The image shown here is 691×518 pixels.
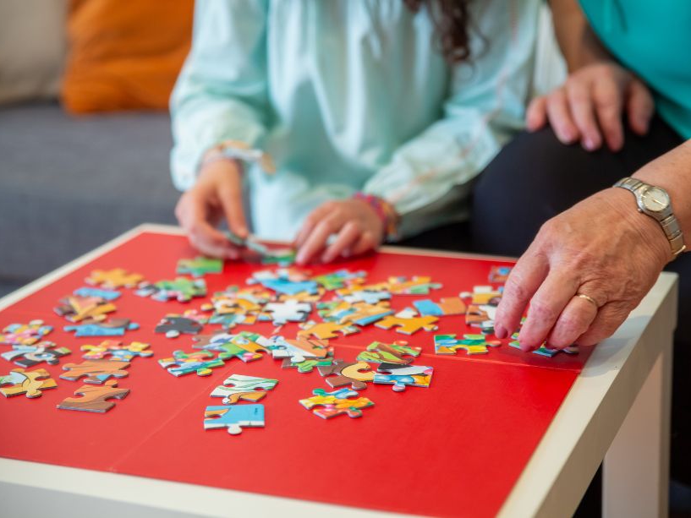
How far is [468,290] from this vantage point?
3.31ft

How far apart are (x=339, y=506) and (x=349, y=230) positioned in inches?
23.4

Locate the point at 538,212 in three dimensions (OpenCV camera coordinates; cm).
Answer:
(26, -6, 120)

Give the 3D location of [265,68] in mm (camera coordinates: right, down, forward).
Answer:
(-136, -326, 1498)

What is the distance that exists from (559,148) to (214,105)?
1.79 ft

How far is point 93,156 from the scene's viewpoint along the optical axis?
197cm

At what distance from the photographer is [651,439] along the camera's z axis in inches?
39.7

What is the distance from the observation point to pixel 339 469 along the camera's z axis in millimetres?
635

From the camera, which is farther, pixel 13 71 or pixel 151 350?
pixel 13 71

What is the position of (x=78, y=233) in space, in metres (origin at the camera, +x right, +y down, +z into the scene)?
(-0.57, -0.05, 1.89)

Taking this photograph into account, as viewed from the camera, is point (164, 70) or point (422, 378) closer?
point (422, 378)

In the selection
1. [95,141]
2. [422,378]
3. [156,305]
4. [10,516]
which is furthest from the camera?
[95,141]

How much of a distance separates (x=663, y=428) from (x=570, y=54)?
0.61 metres

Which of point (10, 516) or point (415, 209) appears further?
point (415, 209)

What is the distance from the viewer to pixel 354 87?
1421 millimetres

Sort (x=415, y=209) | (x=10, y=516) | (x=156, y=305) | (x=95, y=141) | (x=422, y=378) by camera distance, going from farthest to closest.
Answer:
(x=95, y=141) > (x=415, y=209) > (x=156, y=305) > (x=422, y=378) > (x=10, y=516)

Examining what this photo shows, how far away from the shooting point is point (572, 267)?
2.59 feet

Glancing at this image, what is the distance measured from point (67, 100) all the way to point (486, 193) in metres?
1.38

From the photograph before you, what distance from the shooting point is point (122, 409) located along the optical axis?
0.74 meters

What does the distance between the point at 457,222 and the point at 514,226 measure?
0.21 meters

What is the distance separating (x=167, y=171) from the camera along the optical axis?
189cm

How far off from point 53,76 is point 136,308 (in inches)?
63.1

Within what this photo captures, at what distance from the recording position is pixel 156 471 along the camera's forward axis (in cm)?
64
